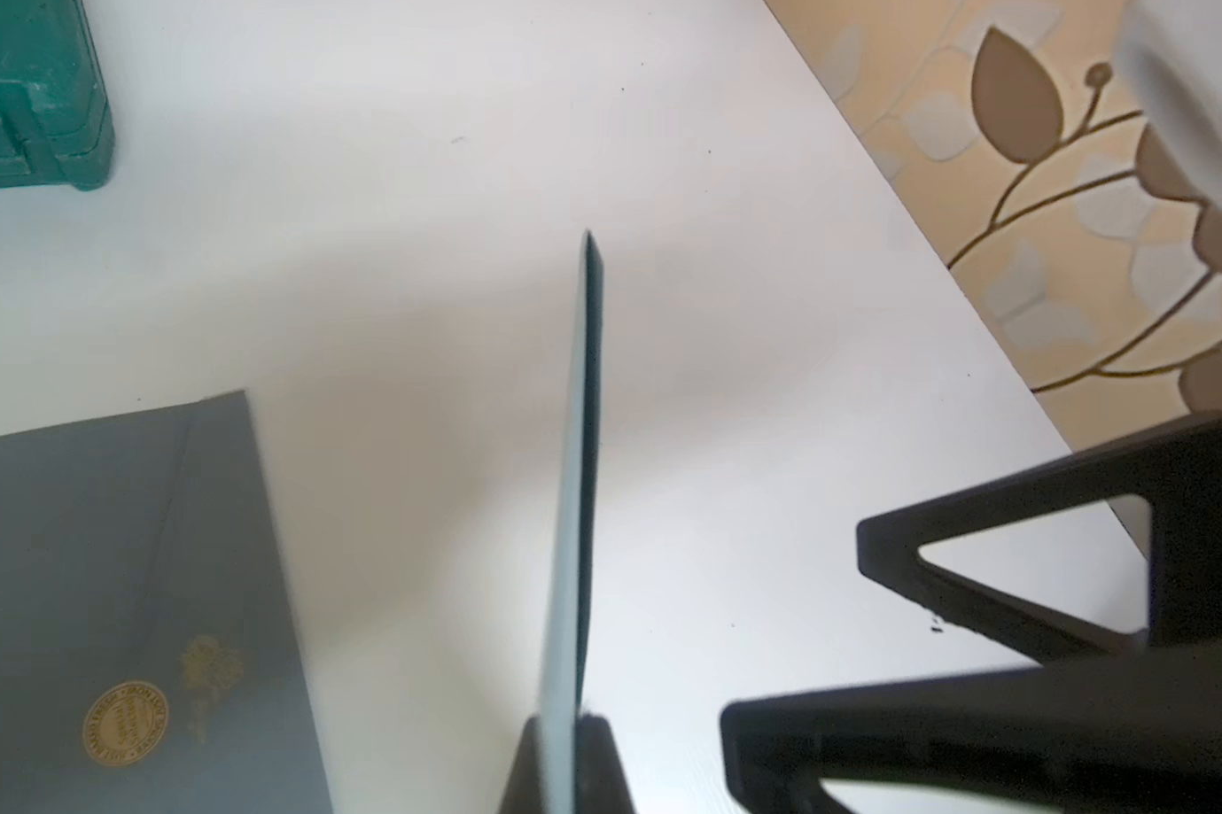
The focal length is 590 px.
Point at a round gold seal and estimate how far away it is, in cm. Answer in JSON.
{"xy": [123, 729], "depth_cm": 20.7}
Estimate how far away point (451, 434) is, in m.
0.289
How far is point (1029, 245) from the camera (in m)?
0.513
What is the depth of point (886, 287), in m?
0.458
